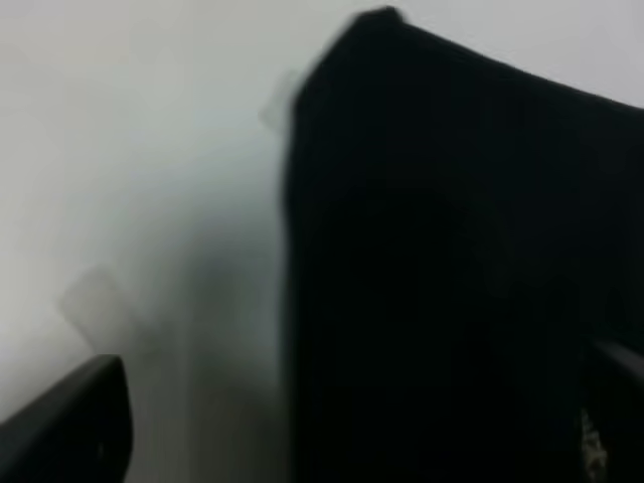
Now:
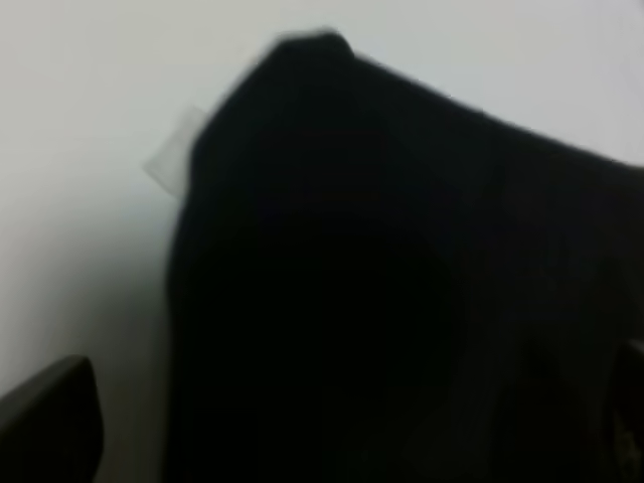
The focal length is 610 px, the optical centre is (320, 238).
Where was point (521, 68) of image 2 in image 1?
[564, 43]
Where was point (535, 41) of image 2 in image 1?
[578, 18]
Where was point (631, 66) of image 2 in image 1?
out of view
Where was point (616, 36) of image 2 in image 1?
out of view
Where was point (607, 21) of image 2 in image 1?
out of view
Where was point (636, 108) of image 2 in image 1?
out of view
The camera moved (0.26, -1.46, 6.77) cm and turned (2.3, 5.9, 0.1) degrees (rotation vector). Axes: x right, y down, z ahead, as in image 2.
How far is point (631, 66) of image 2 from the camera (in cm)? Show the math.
Match in image 1: out of view, so can't triangulate
Depth by eye ~ 41.9 cm
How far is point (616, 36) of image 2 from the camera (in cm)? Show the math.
Match in image 1: out of view, so can't triangulate
Depth by eye ~ 41.8 cm
